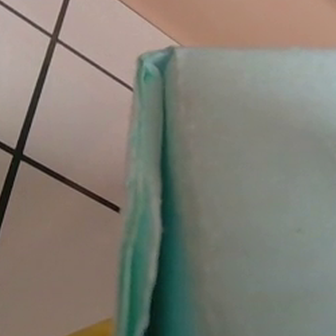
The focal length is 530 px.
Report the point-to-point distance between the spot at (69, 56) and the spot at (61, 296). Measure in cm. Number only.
15.1

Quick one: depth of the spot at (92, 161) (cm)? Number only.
25.9

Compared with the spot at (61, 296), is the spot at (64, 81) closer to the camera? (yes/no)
No.

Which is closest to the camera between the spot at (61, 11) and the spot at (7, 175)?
spot at (7, 175)

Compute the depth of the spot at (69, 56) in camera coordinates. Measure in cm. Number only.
30.0

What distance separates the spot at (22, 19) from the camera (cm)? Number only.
28.9

